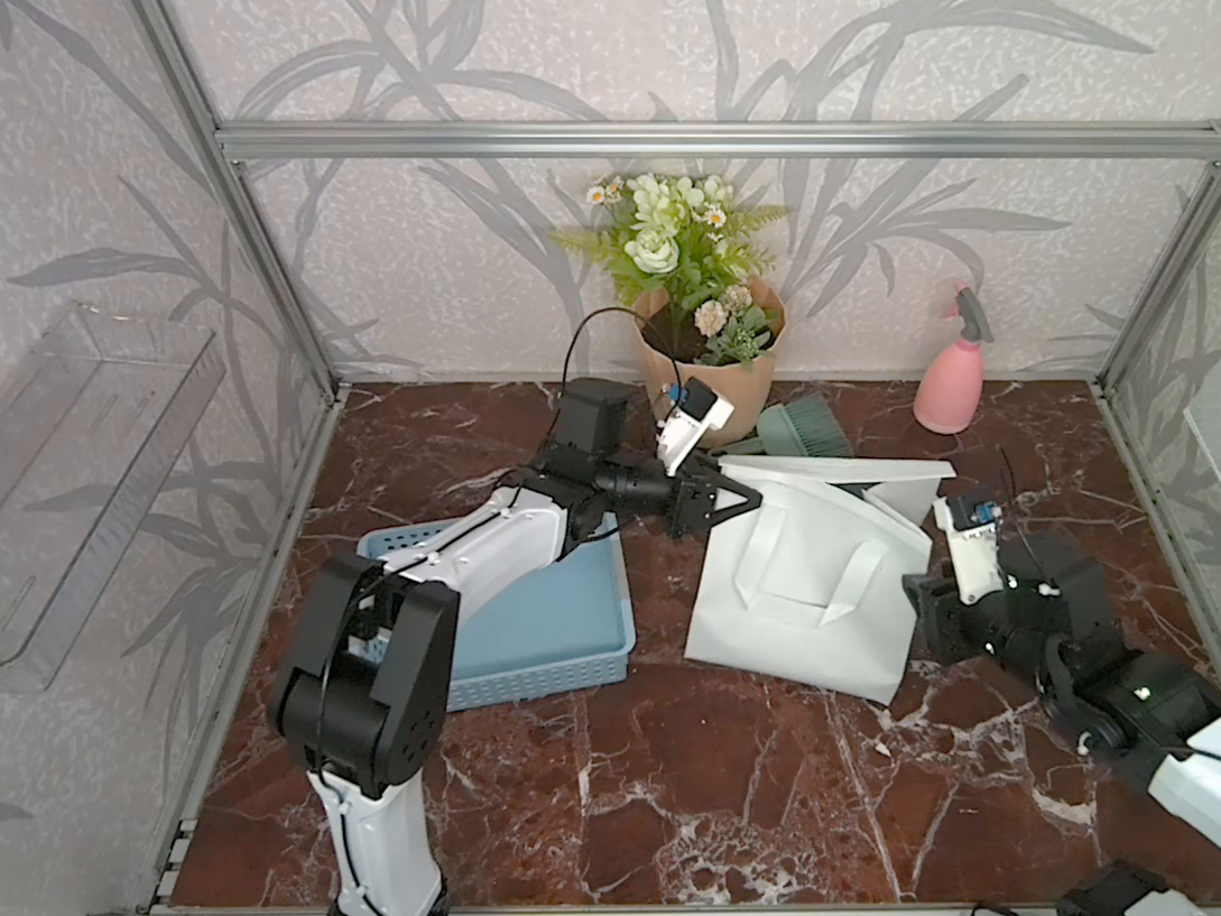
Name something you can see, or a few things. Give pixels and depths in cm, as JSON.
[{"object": "white insulated delivery bag", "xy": [806, 582], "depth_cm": 86.7}, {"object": "potted white flower plant", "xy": [687, 252], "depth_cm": 94.3}, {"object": "green garden trowel", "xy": [807, 425], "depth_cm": 116.0}, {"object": "pink spray bottle", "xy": [949, 400], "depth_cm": 114.6}]
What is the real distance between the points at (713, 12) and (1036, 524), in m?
0.73
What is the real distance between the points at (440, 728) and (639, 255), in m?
0.58
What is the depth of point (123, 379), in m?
0.84
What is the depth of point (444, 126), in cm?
96.2
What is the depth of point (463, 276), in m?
1.14
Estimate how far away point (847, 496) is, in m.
0.80
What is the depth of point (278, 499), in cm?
115.2
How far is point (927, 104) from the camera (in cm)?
96.0
